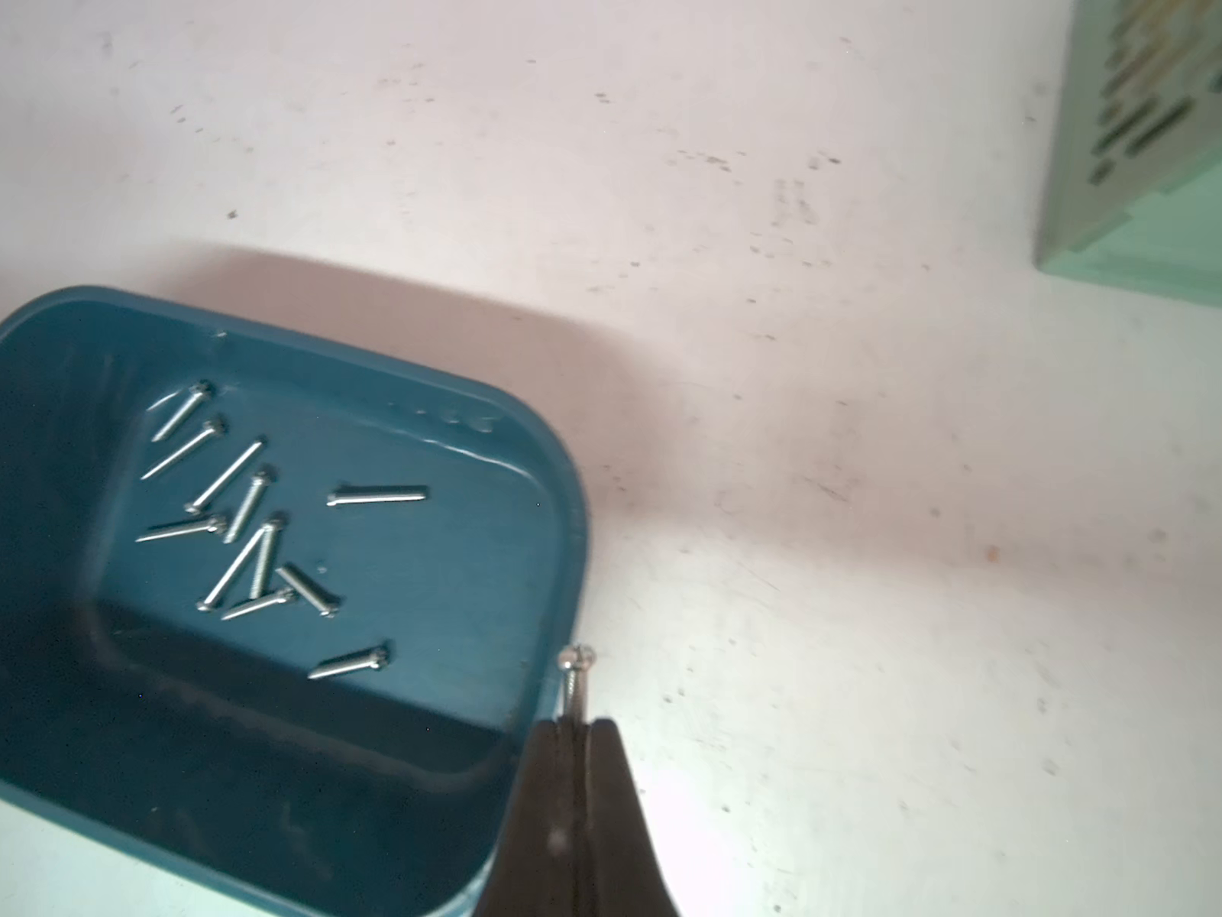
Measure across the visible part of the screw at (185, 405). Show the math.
Real size: about 3.8 cm
Endpoints: (151, 438), (209, 383)
Size in pixels = sqrt((209 - 151)^2 + (438 - 383)^2) = 80 px
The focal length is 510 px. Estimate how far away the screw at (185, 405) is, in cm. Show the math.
Distance = focal length * real size / size in pixels = 510 * 3.8 / 80 = 24.2 cm
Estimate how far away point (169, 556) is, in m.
0.241
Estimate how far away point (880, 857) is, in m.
0.205
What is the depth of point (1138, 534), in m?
0.215
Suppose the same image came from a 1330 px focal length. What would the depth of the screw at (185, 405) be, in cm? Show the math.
Distance = focal length * real size / size in pixels = 1330 * 3.8 / 80 = 63.2 cm
